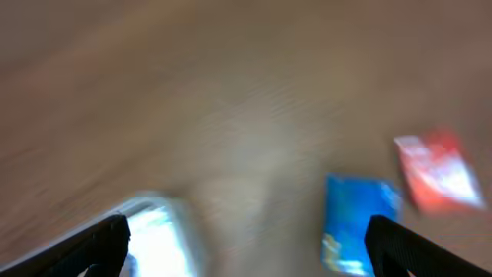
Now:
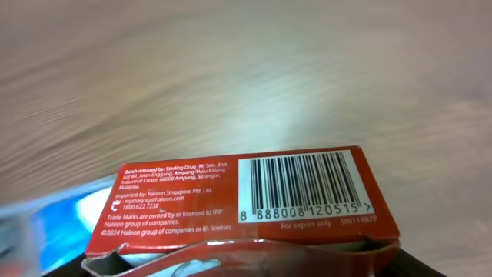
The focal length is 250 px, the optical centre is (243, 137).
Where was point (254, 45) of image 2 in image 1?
[244, 77]
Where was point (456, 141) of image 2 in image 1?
[417, 118]
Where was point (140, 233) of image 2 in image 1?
moved
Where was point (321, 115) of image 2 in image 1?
[309, 120]
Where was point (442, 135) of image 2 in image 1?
[406, 116]
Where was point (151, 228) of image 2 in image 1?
moved
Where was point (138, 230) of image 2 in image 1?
moved
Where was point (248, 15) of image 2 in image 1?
[235, 57]
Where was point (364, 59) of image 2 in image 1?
[331, 72]
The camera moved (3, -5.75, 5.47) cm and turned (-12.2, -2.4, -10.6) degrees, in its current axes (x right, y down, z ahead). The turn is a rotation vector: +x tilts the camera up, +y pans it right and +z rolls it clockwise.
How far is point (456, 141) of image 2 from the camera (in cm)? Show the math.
In image 1: (417, 118)
Lens distortion: small
With the camera's turn undone = (417, 118) rotated by (12.2, 2.4, 10.6) degrees = (443, 98)
Disparity in y = 98 - 141 = -43 px
Pixels from centre = 98 - 137 = -39 px
Depth = (focal length · move down - pixels from centre · move ahead) / disparity = (250 · (-5.75) - (-39) · 5.47) / (-43) = (-1437.5 - (-213.33)) / (-43) = -1224.17 / (-43) = 28.5 cm
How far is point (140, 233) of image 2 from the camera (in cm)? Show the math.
In image 1: it moved, so can't triangulate
Depth ≈ 6.4 cm
